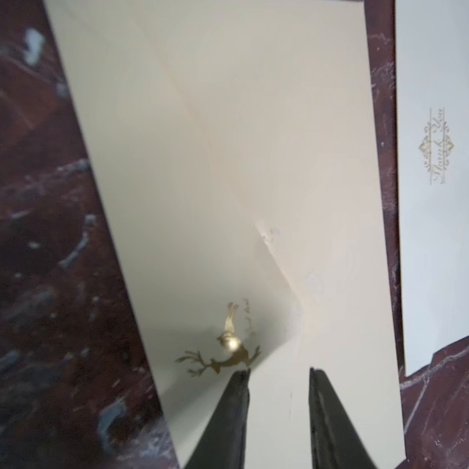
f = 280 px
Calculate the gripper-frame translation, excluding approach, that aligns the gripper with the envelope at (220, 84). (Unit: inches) left by 0.7, then up by 3.3
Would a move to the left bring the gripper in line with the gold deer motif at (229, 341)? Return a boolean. true
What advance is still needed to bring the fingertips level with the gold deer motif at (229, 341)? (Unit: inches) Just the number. 0.5
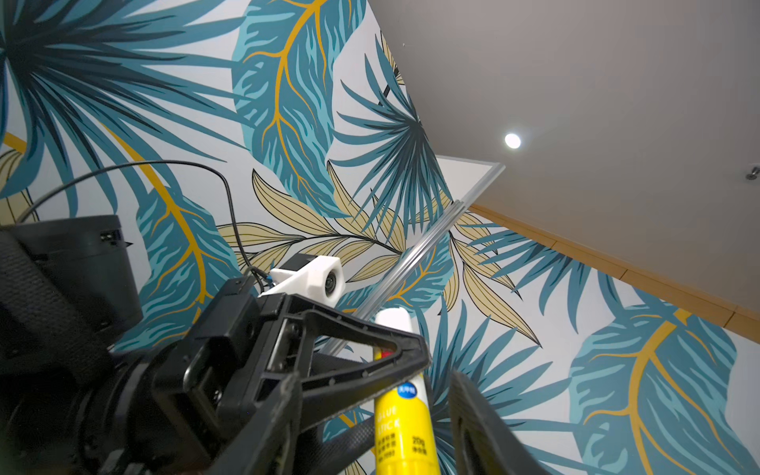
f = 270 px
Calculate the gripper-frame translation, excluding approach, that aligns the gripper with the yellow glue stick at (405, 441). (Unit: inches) right by 0.4, then down by 0.9
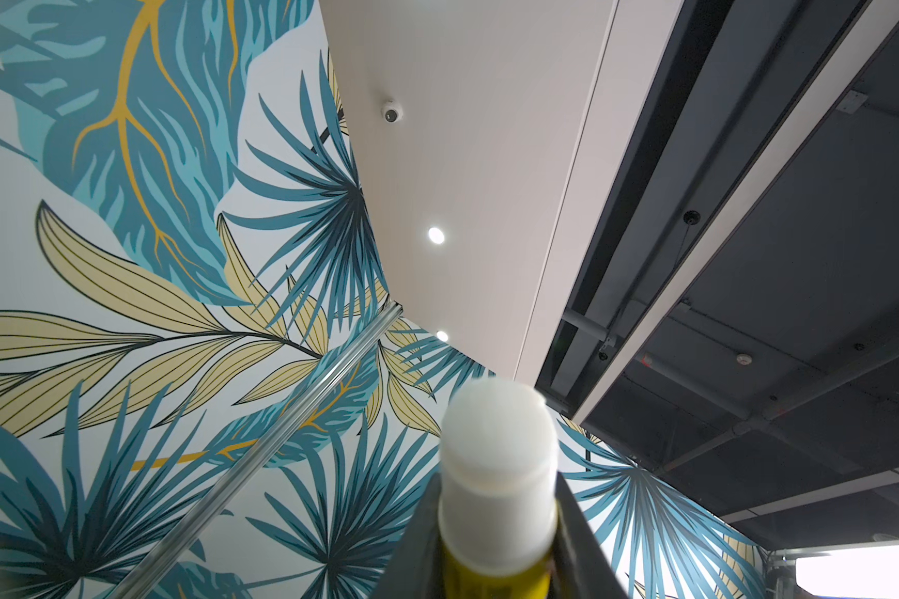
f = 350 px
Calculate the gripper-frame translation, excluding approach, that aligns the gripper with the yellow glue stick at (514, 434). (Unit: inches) right by 0.1, then up by 1.5
